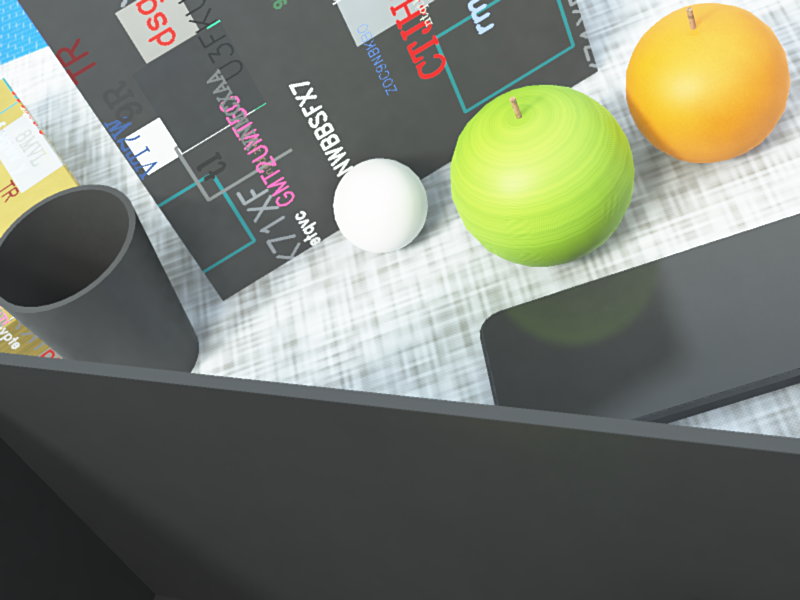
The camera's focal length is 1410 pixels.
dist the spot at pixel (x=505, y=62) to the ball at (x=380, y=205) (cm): 9.5
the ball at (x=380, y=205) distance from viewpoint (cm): 62.1
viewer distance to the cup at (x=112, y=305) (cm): 58.8
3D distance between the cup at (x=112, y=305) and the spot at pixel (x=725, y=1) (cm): 32.8
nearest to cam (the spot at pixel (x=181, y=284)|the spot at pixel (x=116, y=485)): spot at pixel (x=116, y=485)
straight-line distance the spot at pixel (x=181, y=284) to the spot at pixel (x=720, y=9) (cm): 28.3
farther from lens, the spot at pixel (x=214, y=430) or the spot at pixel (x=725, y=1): spot at pixel (x=725, y=1)
